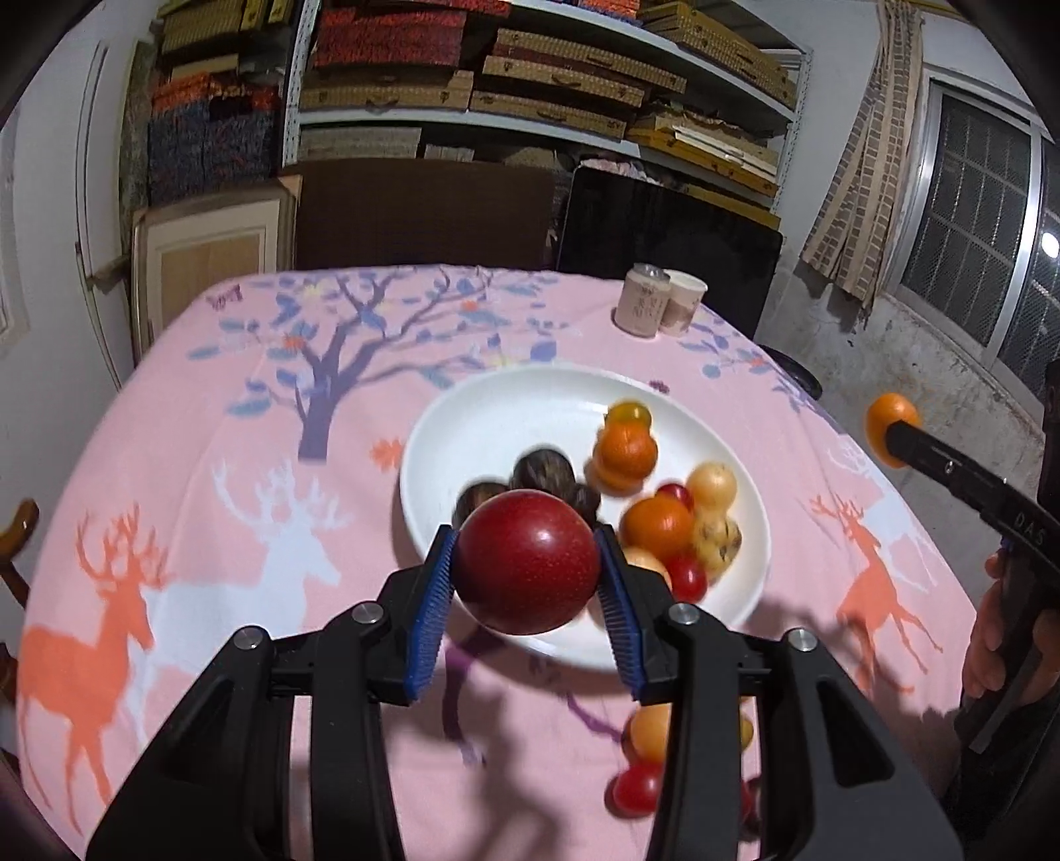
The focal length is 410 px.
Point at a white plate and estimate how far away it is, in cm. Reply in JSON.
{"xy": [472, 434], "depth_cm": 29.9}
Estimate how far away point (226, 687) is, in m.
0.050
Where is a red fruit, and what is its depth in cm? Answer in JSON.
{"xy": [528, 557], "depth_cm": 9.5}
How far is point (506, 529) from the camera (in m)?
0.099
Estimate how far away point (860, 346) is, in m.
1.143
